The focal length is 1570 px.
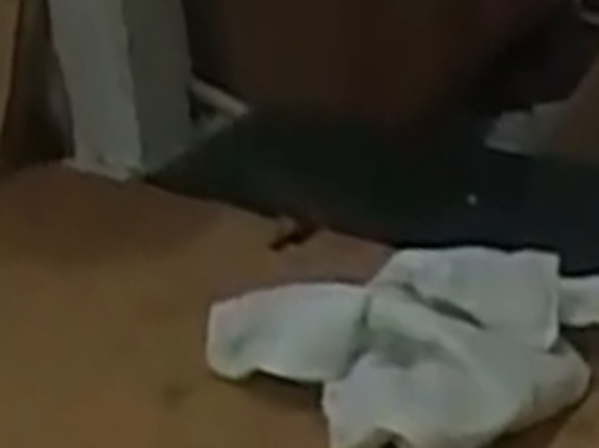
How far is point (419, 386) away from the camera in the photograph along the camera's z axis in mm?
476

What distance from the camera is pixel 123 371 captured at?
0.531 m

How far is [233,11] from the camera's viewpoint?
3.711 feet

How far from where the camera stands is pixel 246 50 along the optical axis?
1.156m

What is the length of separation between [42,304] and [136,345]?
0.046 metres

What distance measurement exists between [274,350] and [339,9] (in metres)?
0.600

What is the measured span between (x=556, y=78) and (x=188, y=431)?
0.693m

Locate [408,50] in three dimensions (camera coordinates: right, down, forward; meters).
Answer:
(0.076, -0.120, 1.097)

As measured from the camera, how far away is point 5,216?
0.643 m

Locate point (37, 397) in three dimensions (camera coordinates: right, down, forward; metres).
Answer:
(-0.086, 0.057, 0.520)

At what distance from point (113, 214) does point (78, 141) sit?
85 mm

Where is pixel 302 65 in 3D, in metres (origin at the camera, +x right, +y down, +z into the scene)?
(0.003, -0.113, 1.142)

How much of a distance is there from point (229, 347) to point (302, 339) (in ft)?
0.089

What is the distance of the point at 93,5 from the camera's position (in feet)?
2.239

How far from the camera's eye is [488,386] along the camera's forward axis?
1.563 feet

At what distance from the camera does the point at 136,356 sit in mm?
537

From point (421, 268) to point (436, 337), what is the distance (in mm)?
23

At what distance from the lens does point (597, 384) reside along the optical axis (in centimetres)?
53.4
